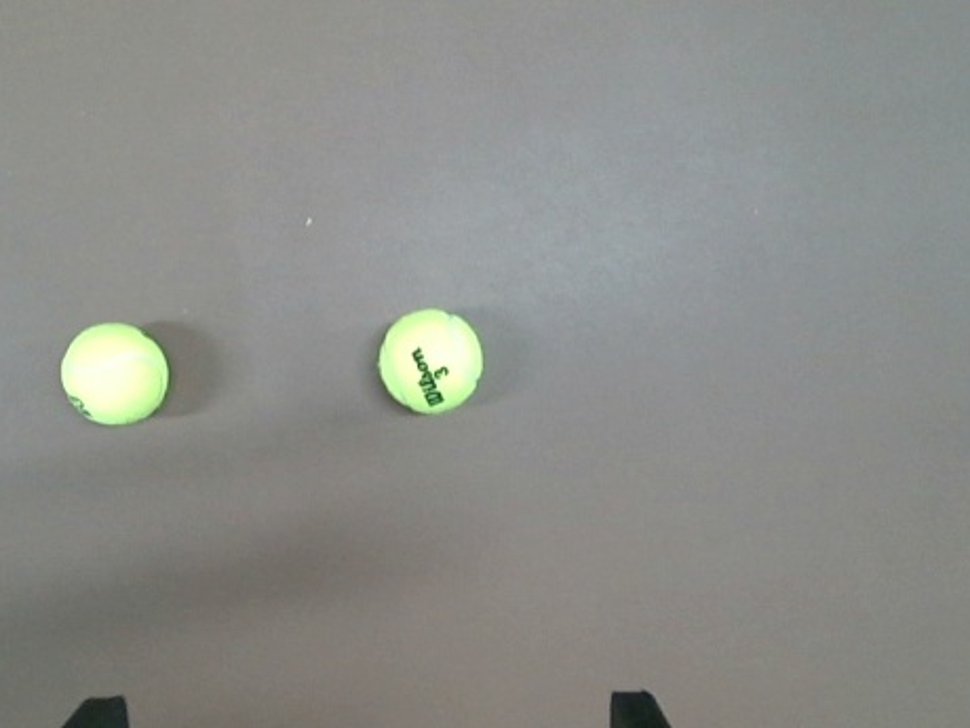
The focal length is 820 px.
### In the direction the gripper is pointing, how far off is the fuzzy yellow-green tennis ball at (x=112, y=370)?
Still 36.3 centimeters.

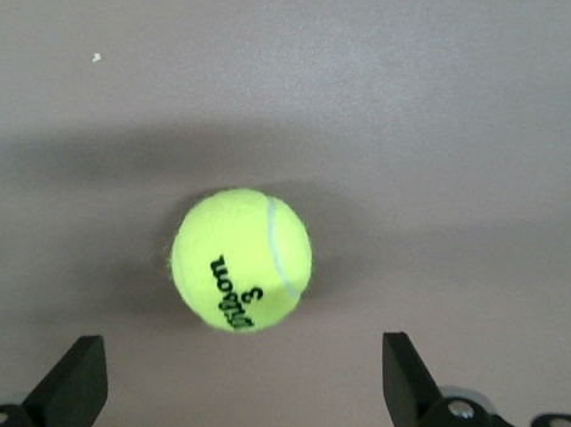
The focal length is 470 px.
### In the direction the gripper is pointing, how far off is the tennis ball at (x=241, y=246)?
Still 4.5 centimeters.

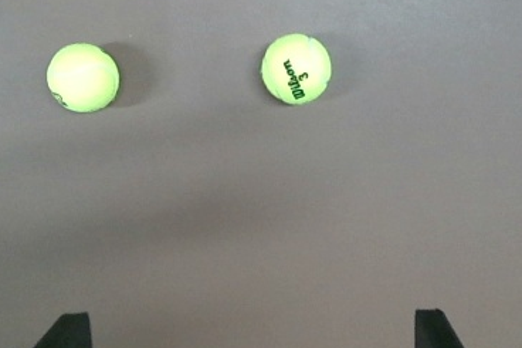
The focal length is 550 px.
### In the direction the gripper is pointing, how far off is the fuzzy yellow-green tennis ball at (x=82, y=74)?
Still 36.4 centimeters.

